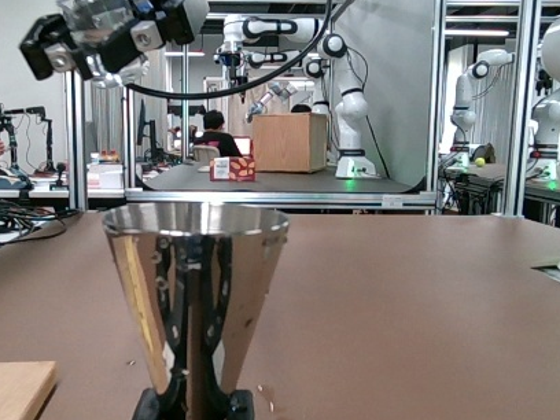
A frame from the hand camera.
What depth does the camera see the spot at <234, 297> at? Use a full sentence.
The estimated depth of the spot at <234, 297> from the camera is 0.118m.

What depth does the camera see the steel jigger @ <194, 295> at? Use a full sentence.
The estimated depth of the steel jigger @ <194, 295> from the camera is 0.114m.

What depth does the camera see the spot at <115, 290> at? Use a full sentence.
The estimated depth of the spot at <115, 290> from the camera is 0.709m.

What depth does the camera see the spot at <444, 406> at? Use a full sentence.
The estimated depth of the spot at <444, 406> from the camera is 0.427m.

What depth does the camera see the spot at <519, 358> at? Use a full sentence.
The estimated depth of the spot at <519, 358> from the camera is 0.528m.

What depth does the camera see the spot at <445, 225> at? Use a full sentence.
The estimated depth of the spot at <445, 225> from the camera is 1.331m.

